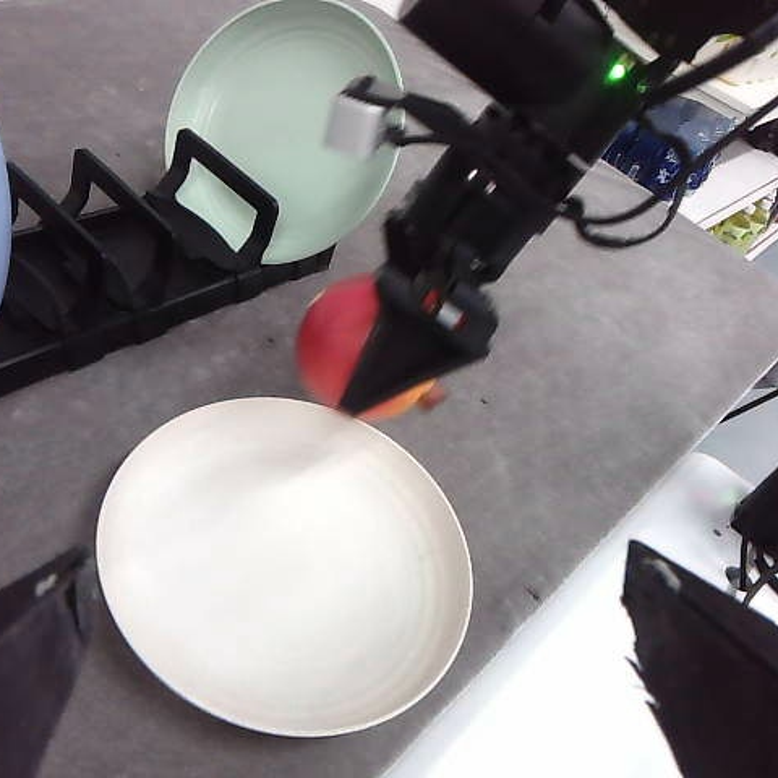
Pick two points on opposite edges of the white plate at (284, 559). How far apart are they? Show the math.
Real size ≈ 20.1 cm
Edges: (113, 481), (455, 652)
Size in the image = √((455 - 113)² + (652 - 481)²) = 382 px
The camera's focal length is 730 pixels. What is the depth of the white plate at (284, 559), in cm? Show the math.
Distance from the camera = focal length · real size / size in the image = 730 · 20.1 / 382 = 38.4 cm
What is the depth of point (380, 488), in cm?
46.0
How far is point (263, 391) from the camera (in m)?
0.502
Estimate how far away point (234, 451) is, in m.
0.447
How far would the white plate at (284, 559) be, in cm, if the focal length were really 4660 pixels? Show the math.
Distance from the camera = focal length · real size / size in the image = 4660 · 20.1 / 382 = 245.2 cm
